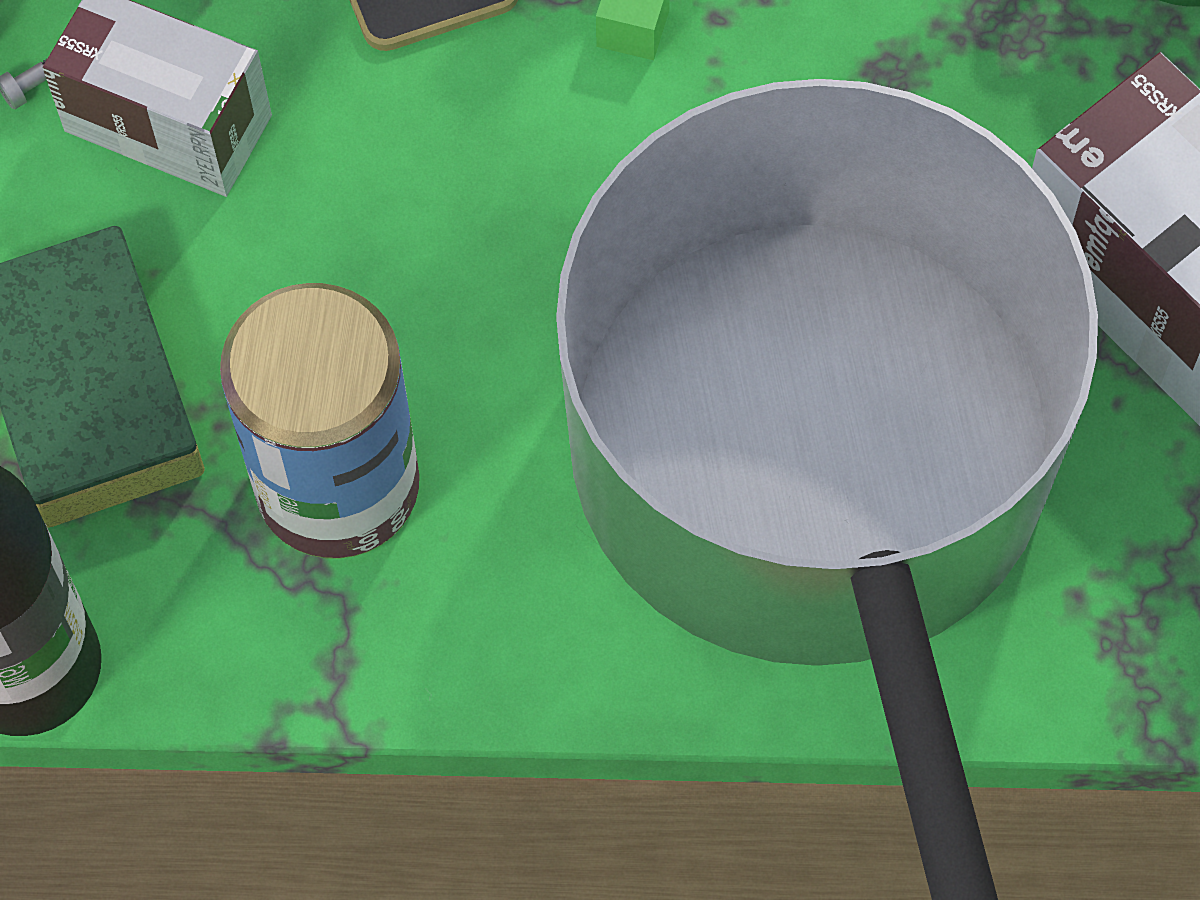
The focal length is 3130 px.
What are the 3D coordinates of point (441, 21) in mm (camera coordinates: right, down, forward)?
(-67, -182, 1331)

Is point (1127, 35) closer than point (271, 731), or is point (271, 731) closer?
point (271, 731)

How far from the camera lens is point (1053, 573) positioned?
1.24 metres

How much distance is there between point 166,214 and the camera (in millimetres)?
1305

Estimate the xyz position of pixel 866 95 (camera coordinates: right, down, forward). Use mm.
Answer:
(102, -136, 1198)

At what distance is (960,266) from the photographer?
1.28 meters

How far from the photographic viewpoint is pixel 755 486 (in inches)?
49.26

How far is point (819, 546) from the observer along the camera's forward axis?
4.071 feet

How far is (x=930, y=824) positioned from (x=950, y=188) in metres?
0.29

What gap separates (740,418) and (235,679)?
22.7cm

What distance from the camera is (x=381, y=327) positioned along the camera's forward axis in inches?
45.27

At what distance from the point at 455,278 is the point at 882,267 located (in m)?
0.18

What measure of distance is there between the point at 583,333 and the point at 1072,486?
0.675ft

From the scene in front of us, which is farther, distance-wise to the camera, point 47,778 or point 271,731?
point 47,778

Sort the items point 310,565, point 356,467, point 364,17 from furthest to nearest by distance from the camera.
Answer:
point 364,17
point 310,565
point 356,467

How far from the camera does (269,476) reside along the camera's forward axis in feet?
3.86

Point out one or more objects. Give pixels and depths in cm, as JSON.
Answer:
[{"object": "can", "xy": [322, 418], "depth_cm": 113.6}, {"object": "pot", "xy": [828, 392], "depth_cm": 126.7}]

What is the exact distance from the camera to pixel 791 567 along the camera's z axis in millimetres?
1121
